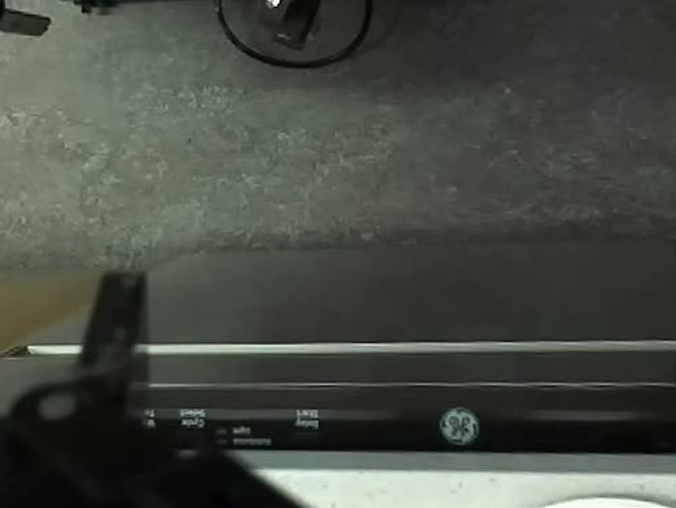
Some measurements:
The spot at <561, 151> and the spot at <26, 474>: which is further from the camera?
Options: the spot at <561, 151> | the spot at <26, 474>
the spot at <561, 151>
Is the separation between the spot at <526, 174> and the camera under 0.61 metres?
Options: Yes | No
No
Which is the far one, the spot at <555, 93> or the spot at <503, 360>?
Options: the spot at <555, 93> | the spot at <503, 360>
the spot at <555, 93>
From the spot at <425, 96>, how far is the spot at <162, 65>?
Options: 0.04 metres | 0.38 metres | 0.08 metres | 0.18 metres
0.38 metres
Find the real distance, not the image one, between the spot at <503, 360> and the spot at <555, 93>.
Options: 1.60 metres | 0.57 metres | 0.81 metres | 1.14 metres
0.81 metres
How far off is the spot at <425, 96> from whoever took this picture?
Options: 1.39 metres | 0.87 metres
1.39 metres
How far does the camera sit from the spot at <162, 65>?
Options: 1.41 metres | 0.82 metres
1.41 metres
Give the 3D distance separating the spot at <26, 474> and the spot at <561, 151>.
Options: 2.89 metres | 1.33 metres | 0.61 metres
1.33 metres
